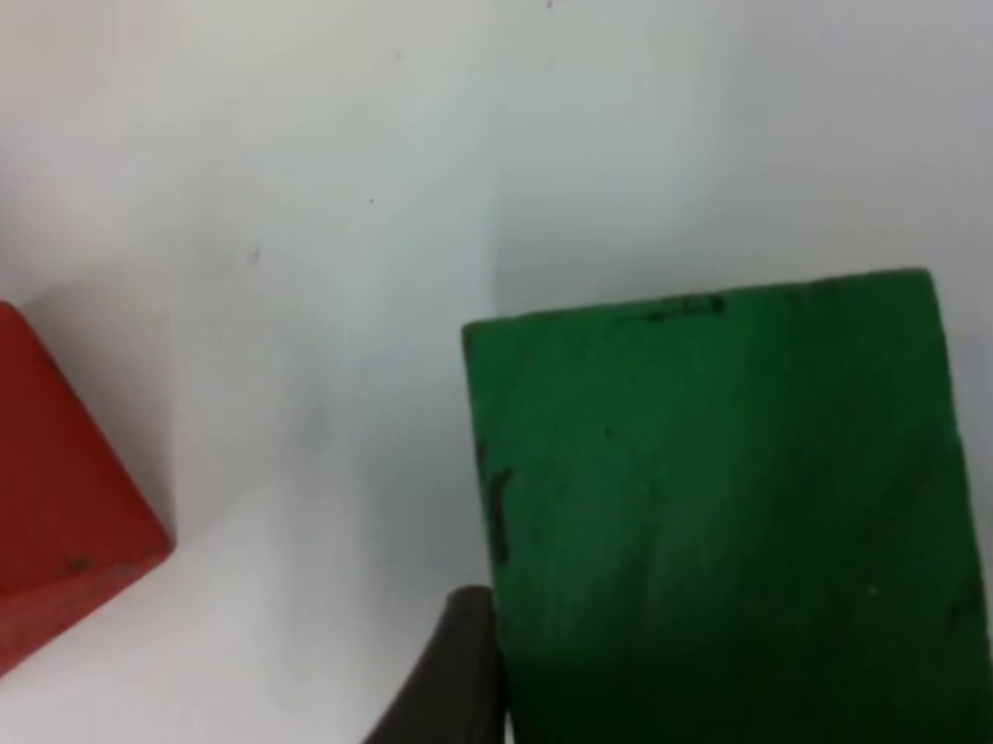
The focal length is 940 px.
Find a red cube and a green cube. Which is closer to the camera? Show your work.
Red cube: at (55, 513), depth ≈ 13.0 cm
Green cube: at (714, 513), depth ≈ 9.8 cm
Depths: 9.8 < 13.0
Answer: green cube
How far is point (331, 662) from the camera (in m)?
0.154
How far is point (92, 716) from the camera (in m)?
0.157
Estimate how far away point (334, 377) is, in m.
0.157
